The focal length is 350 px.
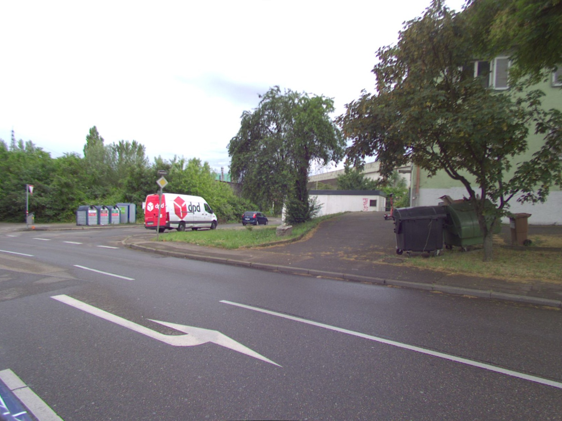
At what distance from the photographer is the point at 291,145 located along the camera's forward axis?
17.8 metres

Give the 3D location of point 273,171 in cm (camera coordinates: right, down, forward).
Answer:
(-36, -177, 1641)

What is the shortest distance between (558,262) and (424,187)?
7662 millimetres

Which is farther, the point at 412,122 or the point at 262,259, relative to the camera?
the point at 262,259

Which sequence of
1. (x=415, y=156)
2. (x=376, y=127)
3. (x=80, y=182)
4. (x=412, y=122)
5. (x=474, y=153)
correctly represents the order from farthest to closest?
1. (x=80, y=182)
2. (x=415, y=156)
3. (x=474, y=153)
4. (x=376, y=127)
5. (x=412, y=122)

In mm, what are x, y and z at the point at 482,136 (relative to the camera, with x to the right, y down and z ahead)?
(4661, -1676, 8284)

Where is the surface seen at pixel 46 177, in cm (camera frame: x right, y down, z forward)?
(-2610, -358, 3808)

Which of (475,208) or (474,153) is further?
(475,208)

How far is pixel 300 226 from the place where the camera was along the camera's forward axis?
58.5ft

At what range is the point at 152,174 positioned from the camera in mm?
37432

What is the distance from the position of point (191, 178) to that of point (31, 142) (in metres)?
23.1

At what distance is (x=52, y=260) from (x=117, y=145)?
33.7m

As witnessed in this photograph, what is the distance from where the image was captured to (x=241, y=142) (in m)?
18.4

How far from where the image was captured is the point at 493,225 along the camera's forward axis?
9.99 meters

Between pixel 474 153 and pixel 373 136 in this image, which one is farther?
pixel 474 153

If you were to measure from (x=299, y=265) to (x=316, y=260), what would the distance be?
3.34 feet

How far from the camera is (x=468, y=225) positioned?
32.5 feet

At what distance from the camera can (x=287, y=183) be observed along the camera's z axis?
16.1m

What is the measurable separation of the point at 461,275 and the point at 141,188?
3480 centimetres

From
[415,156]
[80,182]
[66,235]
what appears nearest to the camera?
[415,156]

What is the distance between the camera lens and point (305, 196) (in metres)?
19.1

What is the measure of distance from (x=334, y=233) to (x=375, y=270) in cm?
606

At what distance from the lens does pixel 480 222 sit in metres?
9.95
